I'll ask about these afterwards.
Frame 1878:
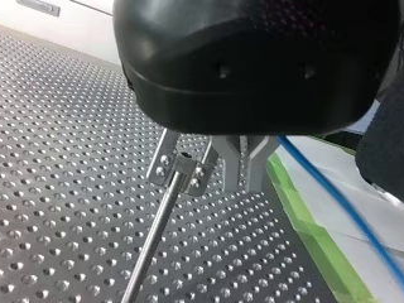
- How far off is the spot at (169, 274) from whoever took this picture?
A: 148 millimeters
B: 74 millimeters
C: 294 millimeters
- C
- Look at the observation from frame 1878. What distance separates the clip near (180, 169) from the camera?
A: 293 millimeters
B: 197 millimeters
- B
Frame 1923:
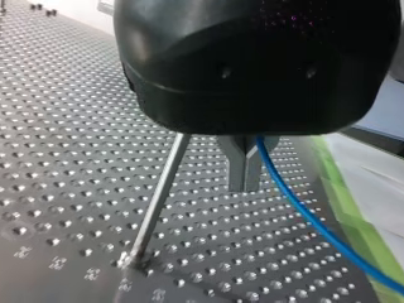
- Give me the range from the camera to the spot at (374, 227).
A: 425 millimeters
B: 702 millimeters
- A
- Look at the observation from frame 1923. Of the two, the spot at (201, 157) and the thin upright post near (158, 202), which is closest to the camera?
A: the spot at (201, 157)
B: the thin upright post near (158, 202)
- B
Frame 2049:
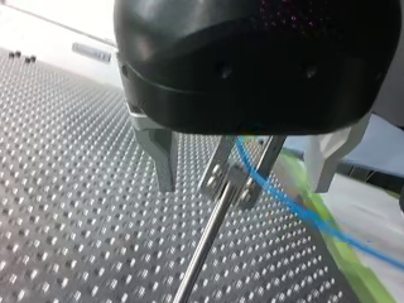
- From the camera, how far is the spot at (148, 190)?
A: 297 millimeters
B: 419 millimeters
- B
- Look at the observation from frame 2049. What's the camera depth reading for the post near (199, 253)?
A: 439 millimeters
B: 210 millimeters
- B
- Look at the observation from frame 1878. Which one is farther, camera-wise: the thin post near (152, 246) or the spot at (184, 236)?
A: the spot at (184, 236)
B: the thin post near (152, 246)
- A
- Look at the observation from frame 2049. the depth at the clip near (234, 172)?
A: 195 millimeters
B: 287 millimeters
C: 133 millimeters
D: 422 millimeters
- A
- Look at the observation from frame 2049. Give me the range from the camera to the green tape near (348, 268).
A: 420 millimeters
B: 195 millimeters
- A
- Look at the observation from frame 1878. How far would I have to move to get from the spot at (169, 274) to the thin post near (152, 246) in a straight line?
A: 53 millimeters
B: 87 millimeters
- B
